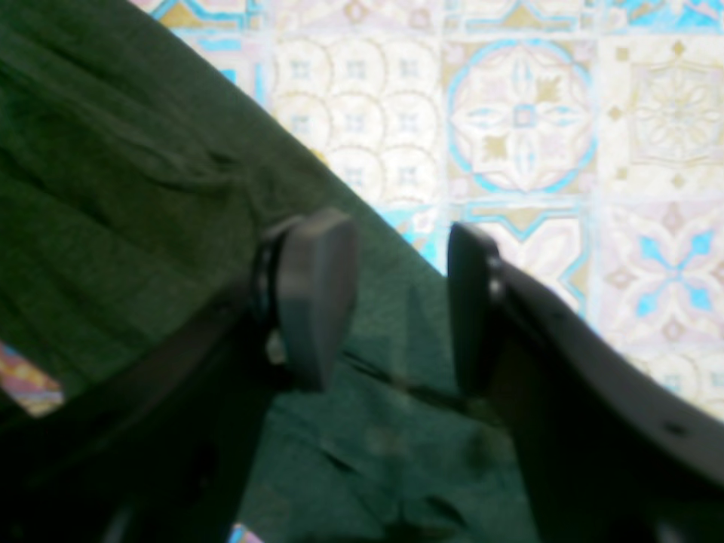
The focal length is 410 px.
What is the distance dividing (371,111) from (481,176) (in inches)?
2.69

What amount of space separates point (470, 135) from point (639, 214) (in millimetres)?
107

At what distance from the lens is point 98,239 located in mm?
209

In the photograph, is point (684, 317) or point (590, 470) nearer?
point (590, 470)

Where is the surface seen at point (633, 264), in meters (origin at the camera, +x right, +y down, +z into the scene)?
(0.154, -0.004, 0.225)

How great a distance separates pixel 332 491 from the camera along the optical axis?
21.5cm

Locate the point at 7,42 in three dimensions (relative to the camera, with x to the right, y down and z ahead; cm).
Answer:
(-16.7, -10.8, 20.1)

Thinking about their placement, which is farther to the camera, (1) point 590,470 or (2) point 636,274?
(2) point 636,274

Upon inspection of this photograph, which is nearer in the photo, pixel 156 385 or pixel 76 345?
pixel 156 385

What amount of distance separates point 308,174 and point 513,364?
159mm

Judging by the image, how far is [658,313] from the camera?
0.740 ft

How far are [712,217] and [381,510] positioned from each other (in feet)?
0.814

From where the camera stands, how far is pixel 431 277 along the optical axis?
21.8cm

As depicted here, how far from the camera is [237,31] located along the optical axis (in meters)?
0.214

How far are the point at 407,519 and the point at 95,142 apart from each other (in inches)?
9.74

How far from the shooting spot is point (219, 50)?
0.702ft

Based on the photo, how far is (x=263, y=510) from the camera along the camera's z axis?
0.214 m

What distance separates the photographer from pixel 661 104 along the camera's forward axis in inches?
8.82

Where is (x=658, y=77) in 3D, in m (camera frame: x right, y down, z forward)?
(0.168, -0.110, 0.224)

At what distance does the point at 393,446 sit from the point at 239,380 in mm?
158

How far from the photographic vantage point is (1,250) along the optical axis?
0.674 ft
